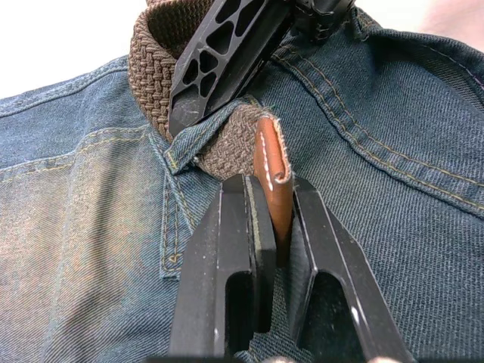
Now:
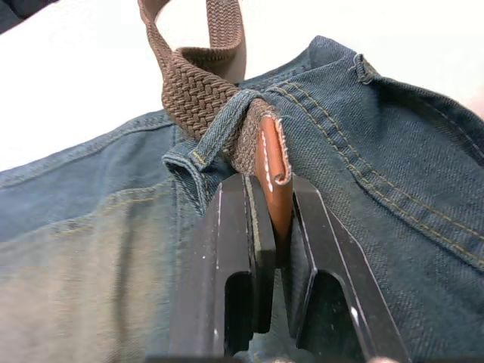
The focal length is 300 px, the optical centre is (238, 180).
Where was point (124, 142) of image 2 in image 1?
[108, 80]
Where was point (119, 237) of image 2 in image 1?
[100, 175]
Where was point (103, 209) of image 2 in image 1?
[84, 146]
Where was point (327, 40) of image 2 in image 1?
out of view
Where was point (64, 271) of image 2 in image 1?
[38, 209]
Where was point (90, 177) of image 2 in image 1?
[69, 115]
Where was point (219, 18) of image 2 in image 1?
out of view
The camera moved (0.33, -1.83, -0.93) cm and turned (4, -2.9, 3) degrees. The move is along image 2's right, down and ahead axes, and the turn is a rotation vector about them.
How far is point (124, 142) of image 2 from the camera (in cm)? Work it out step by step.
Same point in image 1: (108, 80)
Lens distortion: small
Corrected for the turn = (108, 80) rotated by (-4, 2.9, -3) degrees = (124, 111)
Shift in y = 111 - 142 = -31 px
Pixels from centre = 111 - 180 = -69 px
Depth = (focal length · move down - pixels from centre · move ahead) / shift = (300 · (-1.83) - (-69) · (-0.93)) / (-31) = (-549 - 64.17) / (-31) = -613.17 / (-31) = 19.8 cm
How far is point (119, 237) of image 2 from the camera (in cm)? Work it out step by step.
Same point in image 1: (100, 175)
Lens distortion: small
Corrected for the turn = (100, 175) rotated by (-4, 2.9, -3) degrees = (118, 203)
Shift in y = 203 - 237 = -34 px
Pixels from centre = 203 - 180 = 23 px
Depth = (focal length · move down - pixels from centre · move ahead) / shift = (300 · (-1.83) - 23 · (-0.93)) / (-34) = (-549 - (-21.39)) / (-34) = -527.61 / (-34) = 15.5 cm
